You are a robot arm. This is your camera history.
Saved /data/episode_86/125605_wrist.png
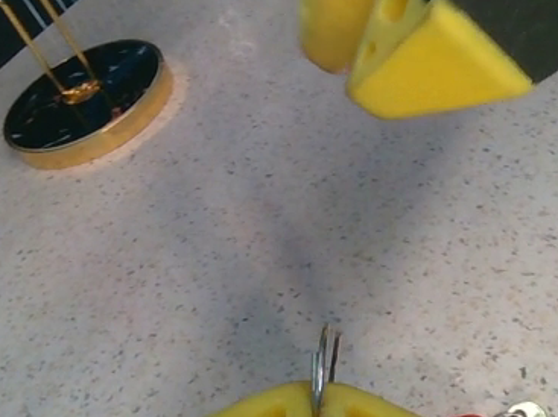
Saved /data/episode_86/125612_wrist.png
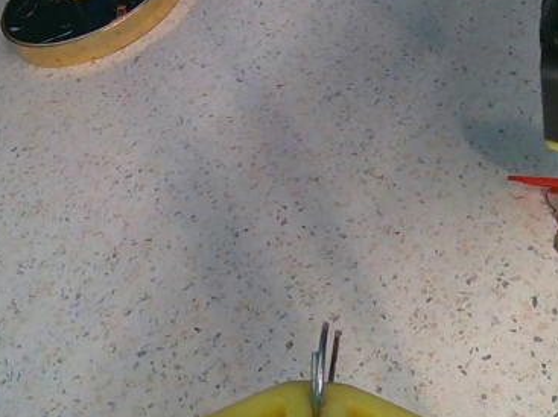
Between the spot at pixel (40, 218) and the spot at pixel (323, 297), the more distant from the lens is the spot at pixel (40, 218).
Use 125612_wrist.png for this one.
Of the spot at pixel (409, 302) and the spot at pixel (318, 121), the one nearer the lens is the spot at pixel (409, 302).
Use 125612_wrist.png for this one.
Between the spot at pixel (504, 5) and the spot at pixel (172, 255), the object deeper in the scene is the spot at pixel (504, 5).
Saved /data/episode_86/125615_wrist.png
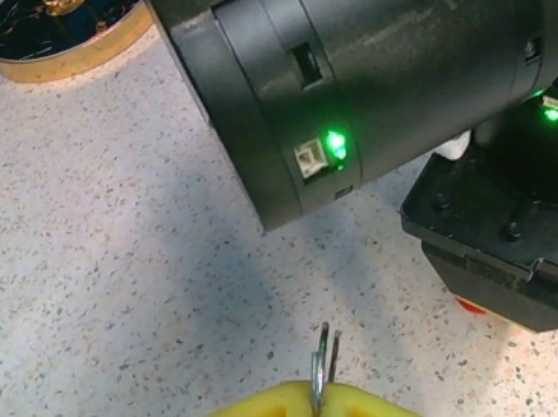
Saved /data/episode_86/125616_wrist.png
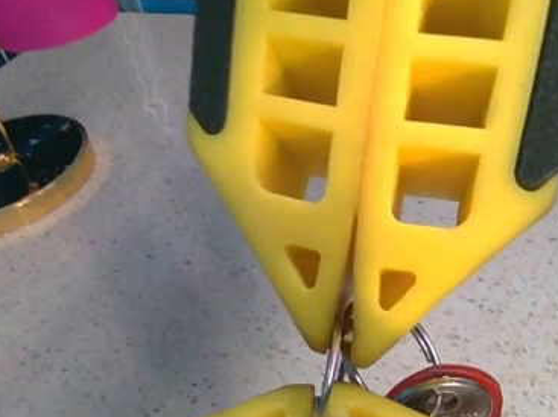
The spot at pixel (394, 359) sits 12.9 inches from the camera.
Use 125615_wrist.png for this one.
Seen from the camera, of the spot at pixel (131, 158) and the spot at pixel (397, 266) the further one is the spot at pixel (131, 158).
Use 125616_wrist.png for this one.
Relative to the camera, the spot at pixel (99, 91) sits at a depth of 25.1 inches.
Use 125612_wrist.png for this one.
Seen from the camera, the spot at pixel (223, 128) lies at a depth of 14.8 inches.
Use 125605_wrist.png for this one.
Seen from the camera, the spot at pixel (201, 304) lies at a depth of 13.9 inches.
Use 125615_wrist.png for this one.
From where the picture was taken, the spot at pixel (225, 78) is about 3.1 inches away.
